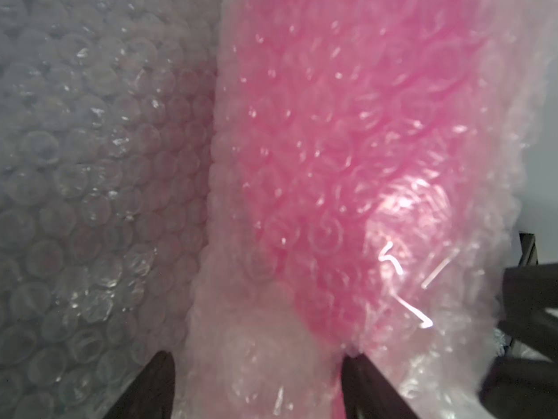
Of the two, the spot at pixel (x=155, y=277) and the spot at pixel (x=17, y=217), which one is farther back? the spot at pixel (x=155, y=277)
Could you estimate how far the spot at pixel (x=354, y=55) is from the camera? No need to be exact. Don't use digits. seven centimetres
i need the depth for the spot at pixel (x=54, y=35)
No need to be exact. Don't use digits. eight centimetres
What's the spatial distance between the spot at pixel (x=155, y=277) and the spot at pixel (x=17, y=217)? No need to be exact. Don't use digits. four centimetres
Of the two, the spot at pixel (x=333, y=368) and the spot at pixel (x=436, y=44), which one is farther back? the spot at pixel (x=333, y=368)
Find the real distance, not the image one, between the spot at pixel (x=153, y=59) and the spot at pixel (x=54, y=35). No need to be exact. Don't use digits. three centimetres
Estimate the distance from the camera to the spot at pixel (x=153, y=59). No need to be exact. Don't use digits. ten centimetres
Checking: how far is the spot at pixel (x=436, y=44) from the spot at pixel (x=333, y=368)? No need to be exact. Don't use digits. nine centimetres
